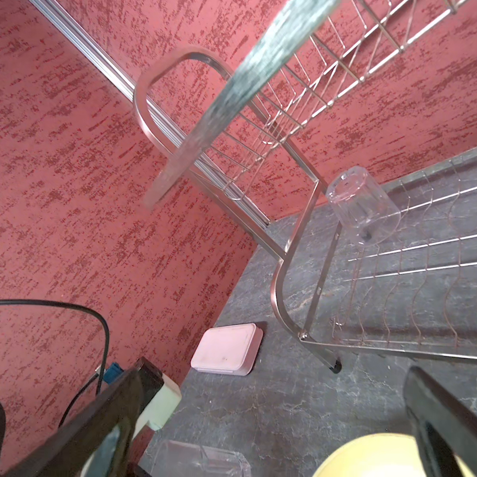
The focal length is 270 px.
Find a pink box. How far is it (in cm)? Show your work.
Pixel: (229, 345)
Edge pixels: (224, 373), (228, 325)
Apparent size = sqrt((228 - 224)**2 + (373 - 325)**2) = 48 px
Actual size ~ 9.6 cm
Distance from the camera = focal length * actual size / apparent size = 270 * 9.6 / 48 = 54.0 cm
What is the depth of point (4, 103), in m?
0.59
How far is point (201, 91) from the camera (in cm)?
65.2
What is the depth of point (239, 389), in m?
0.50
